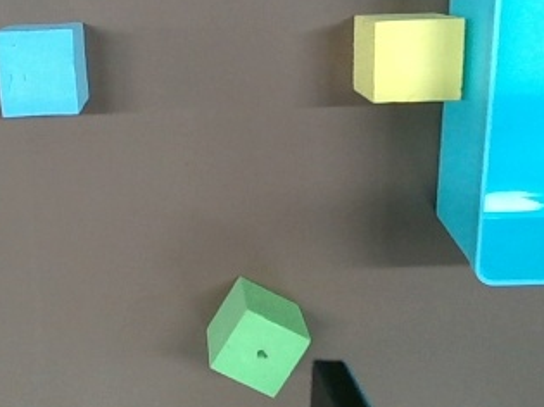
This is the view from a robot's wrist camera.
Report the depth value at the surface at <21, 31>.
Roughly 443 millimeters.
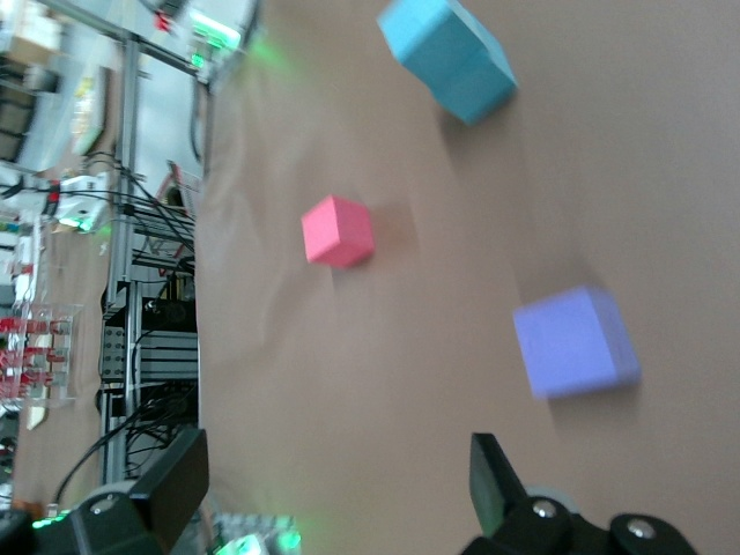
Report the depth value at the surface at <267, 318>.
Roughly 677 millimeters.
